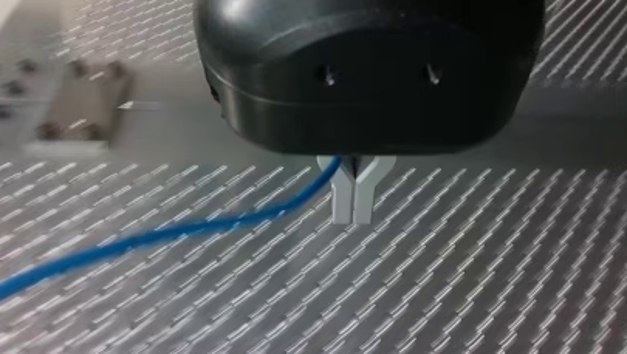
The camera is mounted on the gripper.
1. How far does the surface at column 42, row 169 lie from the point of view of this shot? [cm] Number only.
31.6
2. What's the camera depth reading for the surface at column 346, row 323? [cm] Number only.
25.9
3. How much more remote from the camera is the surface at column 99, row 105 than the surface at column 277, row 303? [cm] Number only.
9.8
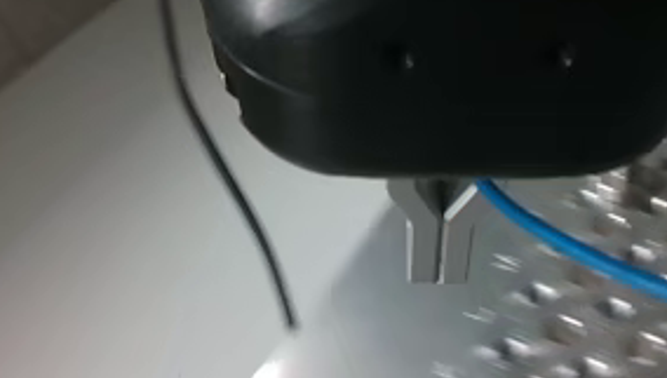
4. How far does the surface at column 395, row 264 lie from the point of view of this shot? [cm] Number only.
21.5
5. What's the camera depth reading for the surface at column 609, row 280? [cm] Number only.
18.5
